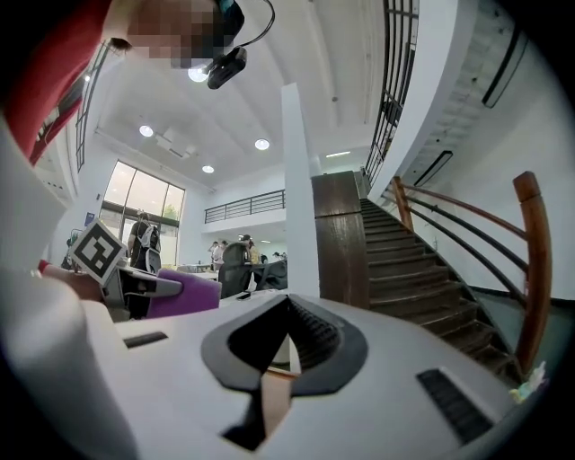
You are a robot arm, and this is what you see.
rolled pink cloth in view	No.
